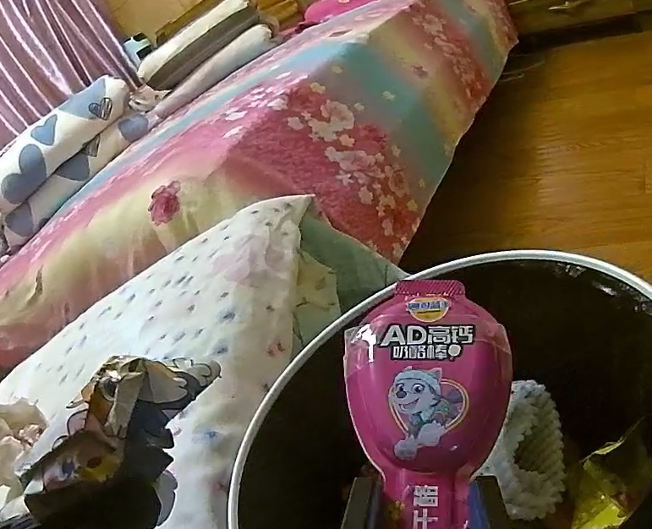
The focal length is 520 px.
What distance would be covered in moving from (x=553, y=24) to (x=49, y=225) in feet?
6.673

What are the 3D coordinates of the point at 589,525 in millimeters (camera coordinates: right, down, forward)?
(131, 129, 213)

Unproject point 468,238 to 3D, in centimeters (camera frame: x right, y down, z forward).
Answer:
(31.2, -6.1, 113.0)

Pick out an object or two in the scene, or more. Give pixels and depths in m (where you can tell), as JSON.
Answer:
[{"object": "pink snack pouch", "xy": [428, 404], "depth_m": 0.119}, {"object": "crumpled wrapper", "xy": [113, 430], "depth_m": 0.139}, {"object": "white foam net", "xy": [536, 447]}]

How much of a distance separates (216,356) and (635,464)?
225 mm

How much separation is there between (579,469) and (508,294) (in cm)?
10.2

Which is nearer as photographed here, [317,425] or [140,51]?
[317,425]

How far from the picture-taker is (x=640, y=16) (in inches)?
69.16

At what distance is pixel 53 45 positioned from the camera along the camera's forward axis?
283.4cm

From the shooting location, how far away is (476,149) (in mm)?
1455

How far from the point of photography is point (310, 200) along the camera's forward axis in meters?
0.485

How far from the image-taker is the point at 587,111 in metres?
1.349

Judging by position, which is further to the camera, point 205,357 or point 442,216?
point 442,216

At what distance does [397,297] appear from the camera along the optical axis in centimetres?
14.6

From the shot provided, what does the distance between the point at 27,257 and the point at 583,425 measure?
1482 millimetres

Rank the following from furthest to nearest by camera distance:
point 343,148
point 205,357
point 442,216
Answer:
point 442,216 > point 343,148 > point 205,357

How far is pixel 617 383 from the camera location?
0.692ft

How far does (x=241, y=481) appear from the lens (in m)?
0.208
